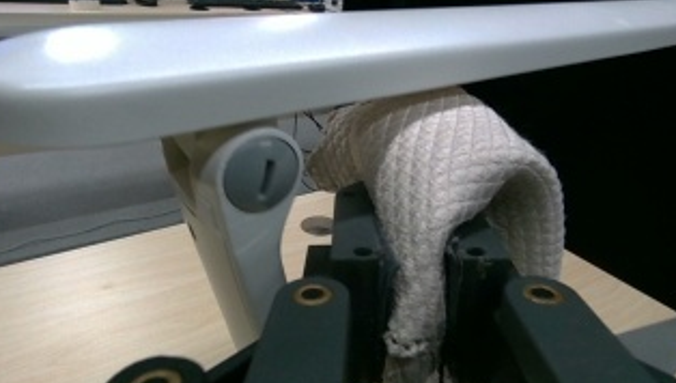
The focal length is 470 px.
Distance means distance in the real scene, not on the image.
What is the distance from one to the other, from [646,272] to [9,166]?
2481 millimetres

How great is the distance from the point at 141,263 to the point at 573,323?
1.720ft

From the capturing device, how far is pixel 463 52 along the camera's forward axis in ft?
0.26

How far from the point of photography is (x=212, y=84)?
54 mm

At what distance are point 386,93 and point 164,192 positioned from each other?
2.09 m

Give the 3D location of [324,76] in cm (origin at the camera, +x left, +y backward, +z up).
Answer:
(0.2, -6.3, 1.6)

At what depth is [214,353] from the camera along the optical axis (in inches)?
16.19

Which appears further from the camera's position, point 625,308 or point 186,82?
point 625,308

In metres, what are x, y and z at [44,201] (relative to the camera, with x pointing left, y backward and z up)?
(1.167, -1.897, -0.038)

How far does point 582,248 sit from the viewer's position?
49.42 inches

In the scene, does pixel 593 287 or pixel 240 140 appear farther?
pixel 593 287

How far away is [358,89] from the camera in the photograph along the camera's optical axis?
6.8 cm

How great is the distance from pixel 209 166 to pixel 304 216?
0.57 m

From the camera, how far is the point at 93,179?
82.20 inches

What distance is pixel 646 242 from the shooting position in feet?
3.65

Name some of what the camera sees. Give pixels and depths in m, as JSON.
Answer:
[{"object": "cream quilted cloth", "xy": [444, 175], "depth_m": 0.085}]

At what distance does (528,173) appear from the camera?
0.299ft

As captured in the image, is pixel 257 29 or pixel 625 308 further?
pixel 625 308
